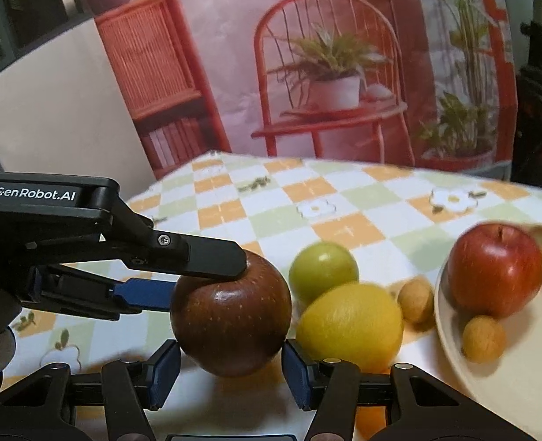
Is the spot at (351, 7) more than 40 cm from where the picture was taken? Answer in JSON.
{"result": true}

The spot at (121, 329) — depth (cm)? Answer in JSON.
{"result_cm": 24.2}

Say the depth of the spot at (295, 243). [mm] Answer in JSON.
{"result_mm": 302}

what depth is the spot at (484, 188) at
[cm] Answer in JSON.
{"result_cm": 32.7}

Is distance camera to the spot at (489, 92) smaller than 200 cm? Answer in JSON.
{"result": true}

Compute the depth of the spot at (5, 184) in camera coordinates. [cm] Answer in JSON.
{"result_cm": 9.1}

